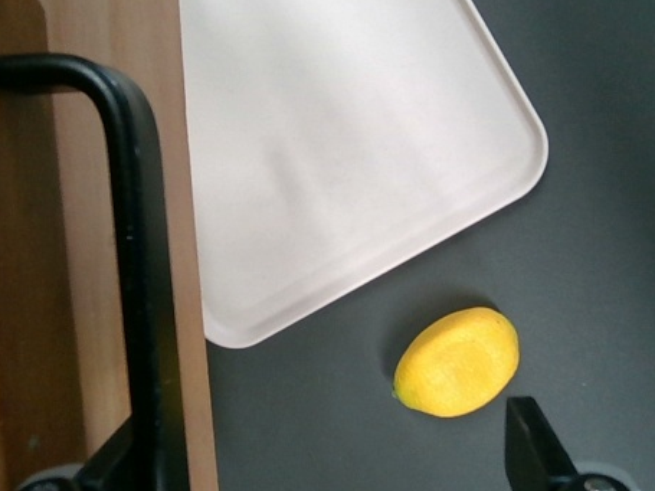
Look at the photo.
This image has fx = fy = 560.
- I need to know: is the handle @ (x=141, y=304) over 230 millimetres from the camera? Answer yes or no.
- no
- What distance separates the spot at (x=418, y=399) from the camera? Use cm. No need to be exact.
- 35 centimetres
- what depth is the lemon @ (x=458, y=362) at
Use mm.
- 337 millimetres
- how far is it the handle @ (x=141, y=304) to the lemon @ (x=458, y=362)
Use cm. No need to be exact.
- 25 centimetres
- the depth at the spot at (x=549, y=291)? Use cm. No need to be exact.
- 36 centimetres
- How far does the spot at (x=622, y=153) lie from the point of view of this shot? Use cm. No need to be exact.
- 34 centimetres
